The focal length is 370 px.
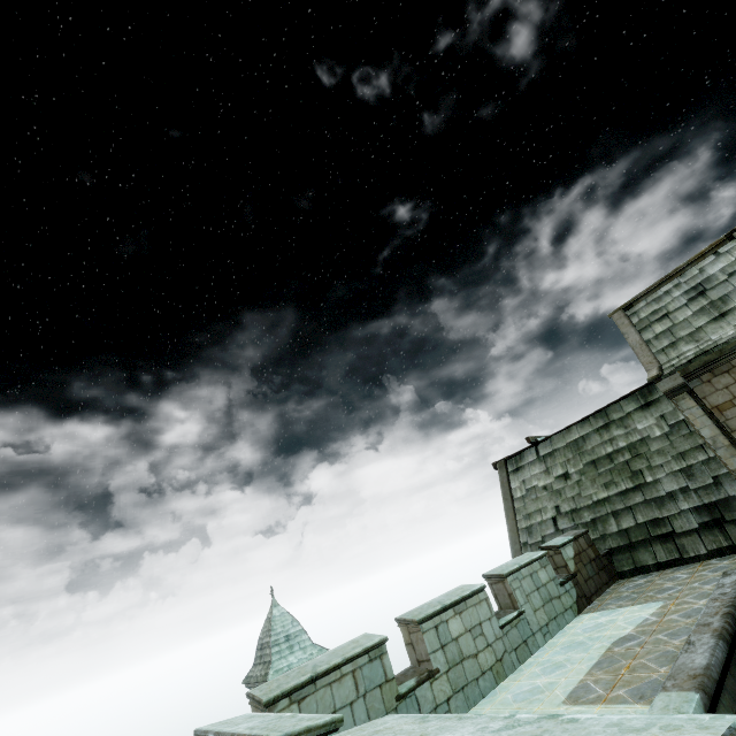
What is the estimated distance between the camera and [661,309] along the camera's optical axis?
12859 millimetres

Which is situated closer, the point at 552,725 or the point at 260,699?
the point at 552,725

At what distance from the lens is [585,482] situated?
14852mm

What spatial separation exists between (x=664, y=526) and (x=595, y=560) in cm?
245

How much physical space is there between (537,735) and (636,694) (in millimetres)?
5640

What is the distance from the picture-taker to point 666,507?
1209 cm

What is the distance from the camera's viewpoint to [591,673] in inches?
256

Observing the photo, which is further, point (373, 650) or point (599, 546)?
point (599, 546)

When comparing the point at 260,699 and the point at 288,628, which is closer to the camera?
the point at 260,699

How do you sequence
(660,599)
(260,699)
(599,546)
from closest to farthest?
(260,699)
(660,599)
(599,546)

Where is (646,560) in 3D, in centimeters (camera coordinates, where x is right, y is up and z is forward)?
(895, -618, 1180)

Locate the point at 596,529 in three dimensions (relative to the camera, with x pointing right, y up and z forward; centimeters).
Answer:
(843, -597, 1359)

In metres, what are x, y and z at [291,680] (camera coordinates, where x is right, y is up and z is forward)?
(-1.19, -4.87, 5.74)

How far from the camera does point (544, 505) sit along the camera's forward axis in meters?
15.9

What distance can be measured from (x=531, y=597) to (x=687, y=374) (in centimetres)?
781

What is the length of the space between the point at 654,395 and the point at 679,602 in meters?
8.47

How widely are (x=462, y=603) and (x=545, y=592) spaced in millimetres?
3253

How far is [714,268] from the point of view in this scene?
12.0 meters

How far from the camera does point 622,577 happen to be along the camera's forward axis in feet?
39.8

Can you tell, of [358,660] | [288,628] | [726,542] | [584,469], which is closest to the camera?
[358,660]

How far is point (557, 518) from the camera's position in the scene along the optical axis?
1512cm

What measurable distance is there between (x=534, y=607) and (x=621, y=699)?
4168 mm

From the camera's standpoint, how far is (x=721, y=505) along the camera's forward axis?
35.9 ft
